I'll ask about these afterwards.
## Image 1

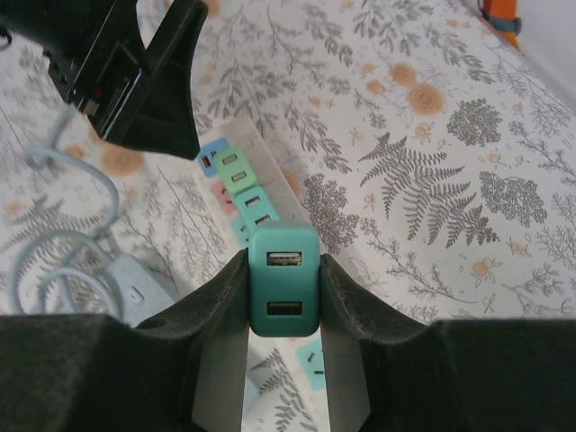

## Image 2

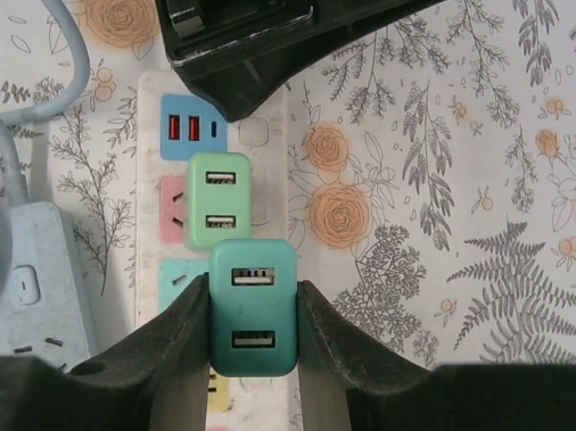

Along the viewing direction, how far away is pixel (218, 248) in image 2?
13.2 cm.
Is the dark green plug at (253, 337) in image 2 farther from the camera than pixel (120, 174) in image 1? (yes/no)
No.
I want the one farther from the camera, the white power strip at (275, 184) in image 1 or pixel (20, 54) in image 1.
Pixel (20, 54) in image 1.
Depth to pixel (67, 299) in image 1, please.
29.2 cm.
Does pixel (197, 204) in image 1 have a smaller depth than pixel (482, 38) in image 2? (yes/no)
No.
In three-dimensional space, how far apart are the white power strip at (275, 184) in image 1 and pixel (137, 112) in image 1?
14.5 cm.
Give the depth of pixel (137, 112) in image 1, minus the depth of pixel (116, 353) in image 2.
14.1 cm.
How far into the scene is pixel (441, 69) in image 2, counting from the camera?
30.5 cm.
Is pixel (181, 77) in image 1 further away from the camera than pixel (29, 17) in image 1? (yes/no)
Yes.
